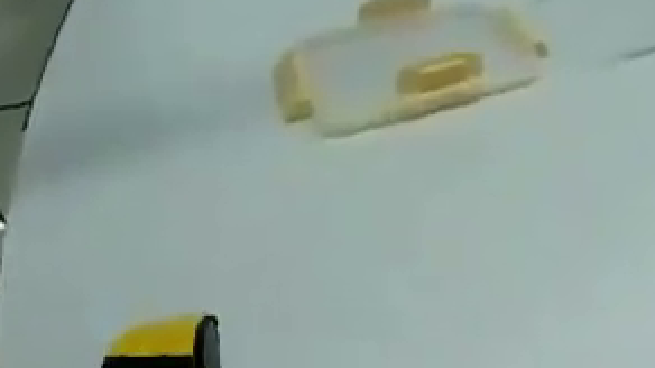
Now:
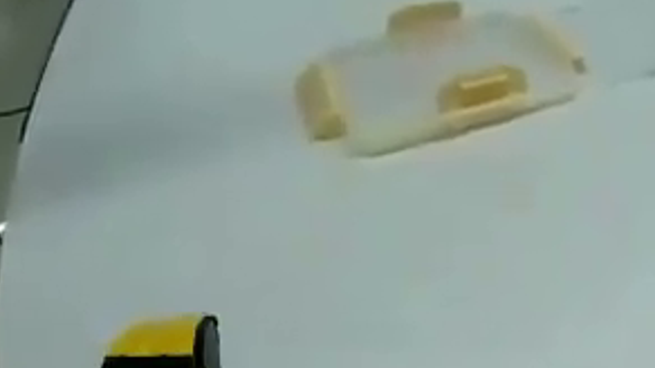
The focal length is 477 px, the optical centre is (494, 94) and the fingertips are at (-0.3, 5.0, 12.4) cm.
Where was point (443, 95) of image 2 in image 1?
[401, 80]
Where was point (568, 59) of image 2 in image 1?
[529, 44]
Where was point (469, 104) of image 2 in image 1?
[428, 88]
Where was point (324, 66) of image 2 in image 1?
[298, 53]
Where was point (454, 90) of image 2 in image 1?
[412, 75]
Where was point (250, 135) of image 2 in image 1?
[232, 121]
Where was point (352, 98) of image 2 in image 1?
[321, 82]
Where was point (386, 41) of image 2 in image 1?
[358, 30]
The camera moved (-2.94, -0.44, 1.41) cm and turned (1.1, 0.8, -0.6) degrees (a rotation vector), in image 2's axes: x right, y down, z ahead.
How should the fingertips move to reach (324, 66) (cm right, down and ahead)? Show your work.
In image 1: (298, 53)
Lens distortion: too large to triangulate
Estimated depth ~ 32.7 cm
Right of the camera ~ -12.2 cm
Down from the camera ~ -2.0 cm
Offset = (right, down, depth) - fingertips = (-12.2, -2.0, 32.7) - (-0.3, 5.0, 12.4) = (-11.9, -7.0, 20.3) cm
Between the fingers? no
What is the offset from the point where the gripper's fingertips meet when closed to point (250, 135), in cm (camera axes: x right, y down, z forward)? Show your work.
In image 1: (232, 121)
Lens distortion: too large to triangulate
Estimated depth ~ 27.7 cm
Right of the camera ~ -15.7 cm
Down from the camera ~ 2.6 cm
Offset = (right, down, depth) - fingertips = (-15.7, 2.6, 27.7) - (-0.3, 5.0, 12.4) = (-15.4, -2.4, 15.3) cm
Between the fingers? no
